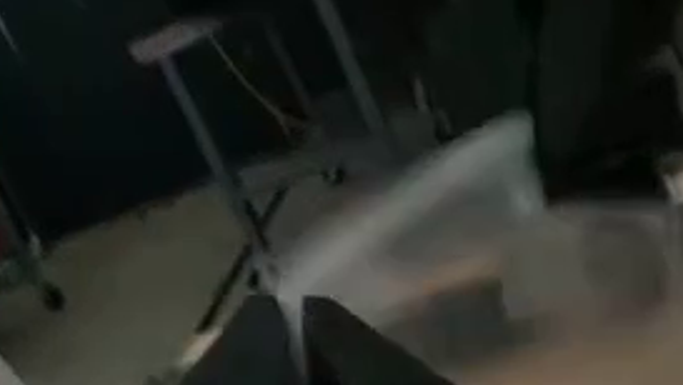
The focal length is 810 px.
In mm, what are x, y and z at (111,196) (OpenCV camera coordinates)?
(-1347, 22, 4595)

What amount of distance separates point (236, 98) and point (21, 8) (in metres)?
1.75

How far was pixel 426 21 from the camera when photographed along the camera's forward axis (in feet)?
0.54

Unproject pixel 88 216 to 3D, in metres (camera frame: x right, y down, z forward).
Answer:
(-1.503, 0.142, 4.655)

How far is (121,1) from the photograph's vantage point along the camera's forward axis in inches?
174.94

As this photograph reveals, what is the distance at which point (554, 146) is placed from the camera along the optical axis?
5.60 inches

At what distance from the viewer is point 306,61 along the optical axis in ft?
11.70

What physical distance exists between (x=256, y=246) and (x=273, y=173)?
61.8 centimetres

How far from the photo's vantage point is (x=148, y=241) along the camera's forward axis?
4305 mm

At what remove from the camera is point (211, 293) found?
10.089ft

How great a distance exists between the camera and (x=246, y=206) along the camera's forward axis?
9.286ft

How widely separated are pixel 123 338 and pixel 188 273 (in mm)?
479

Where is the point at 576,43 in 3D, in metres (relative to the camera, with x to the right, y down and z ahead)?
(0.041, -0.027, 0.151)

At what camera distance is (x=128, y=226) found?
15.067 feet

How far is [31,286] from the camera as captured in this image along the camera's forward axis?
4.00m
